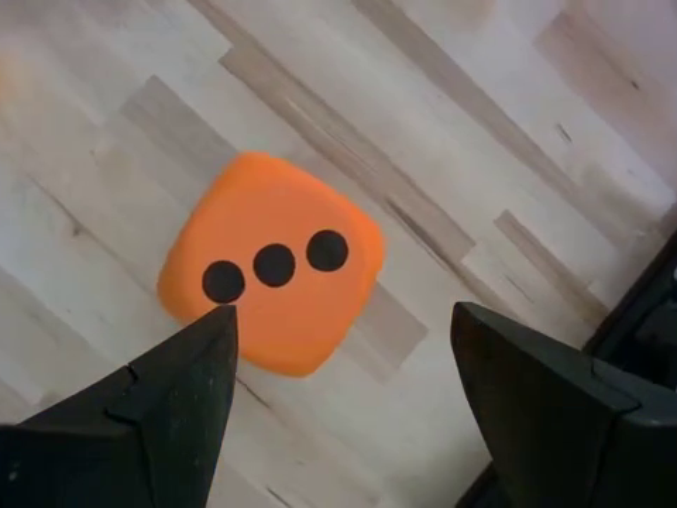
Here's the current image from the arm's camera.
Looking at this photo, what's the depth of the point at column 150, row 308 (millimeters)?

252 millimeters from the camera.

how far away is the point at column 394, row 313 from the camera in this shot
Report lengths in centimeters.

About 27.6 centimeters from the camera.

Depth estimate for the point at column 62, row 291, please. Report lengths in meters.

Its depth is about 0.244 meters.

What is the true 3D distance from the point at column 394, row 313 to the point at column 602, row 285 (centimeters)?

About 13.6 centimeters apart.

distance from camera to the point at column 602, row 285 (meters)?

It's 0.298 meters away.

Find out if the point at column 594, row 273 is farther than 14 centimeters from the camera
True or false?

True.

